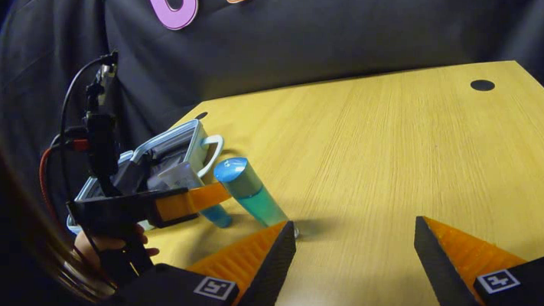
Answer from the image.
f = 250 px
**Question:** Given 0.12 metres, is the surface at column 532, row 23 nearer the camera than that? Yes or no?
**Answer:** No

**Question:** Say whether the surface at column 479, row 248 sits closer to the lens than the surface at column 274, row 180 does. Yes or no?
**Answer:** Yes

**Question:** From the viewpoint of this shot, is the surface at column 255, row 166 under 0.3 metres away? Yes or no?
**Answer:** No

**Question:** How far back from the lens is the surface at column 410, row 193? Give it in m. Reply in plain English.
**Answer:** The z-distance from the camera to the surface at column 410, row 193 is 0.287 metres.

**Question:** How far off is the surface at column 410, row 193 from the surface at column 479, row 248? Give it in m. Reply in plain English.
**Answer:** The actual distance between the surface at column 479, row 248 and the surface at column 410, row 193 is close to 0.219 metres.

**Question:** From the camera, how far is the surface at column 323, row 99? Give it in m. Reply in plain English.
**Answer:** The distance from the camera to the surface at column 323, row 99 is 0.614 metres.

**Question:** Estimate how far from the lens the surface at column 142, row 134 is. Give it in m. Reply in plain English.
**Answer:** The scene depth at the surface at column 142, row 134 is 1.260 metres.

